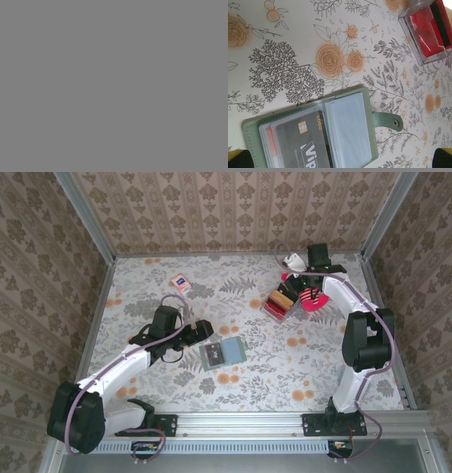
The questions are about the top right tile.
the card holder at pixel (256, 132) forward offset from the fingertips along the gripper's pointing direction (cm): 6.2
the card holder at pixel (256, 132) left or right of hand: left
